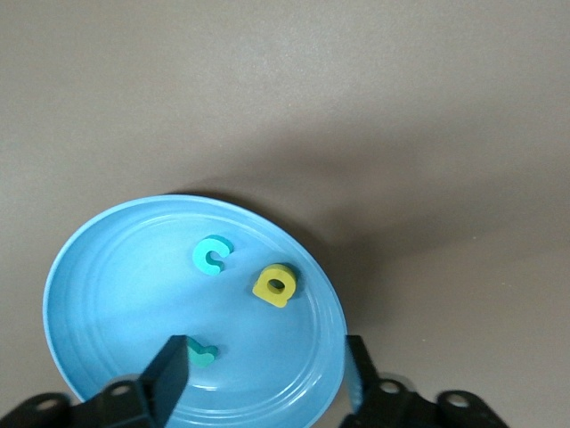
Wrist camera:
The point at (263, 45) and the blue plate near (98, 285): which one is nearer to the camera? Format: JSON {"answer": "point at (263, 45)"}
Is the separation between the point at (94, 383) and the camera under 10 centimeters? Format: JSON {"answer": false}
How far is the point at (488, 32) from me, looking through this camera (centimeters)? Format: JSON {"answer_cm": 18.2}
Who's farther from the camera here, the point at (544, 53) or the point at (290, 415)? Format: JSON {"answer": "point at (290, 415)"}
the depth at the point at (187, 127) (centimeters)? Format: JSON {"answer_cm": 20.5}
